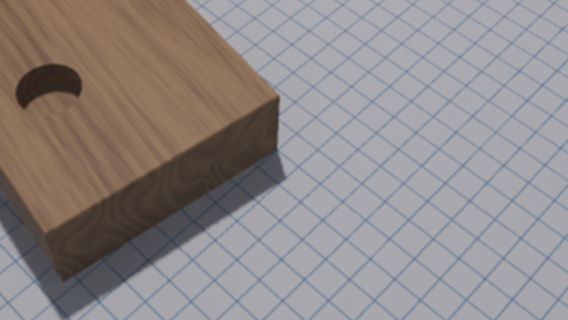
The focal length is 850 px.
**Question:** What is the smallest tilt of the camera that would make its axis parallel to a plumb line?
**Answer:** 34°

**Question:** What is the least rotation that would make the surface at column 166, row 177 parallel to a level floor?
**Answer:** 90°

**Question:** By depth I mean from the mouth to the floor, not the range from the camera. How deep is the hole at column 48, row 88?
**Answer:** 10 millimeters

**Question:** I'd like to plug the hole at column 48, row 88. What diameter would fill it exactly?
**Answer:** 22 millimeters

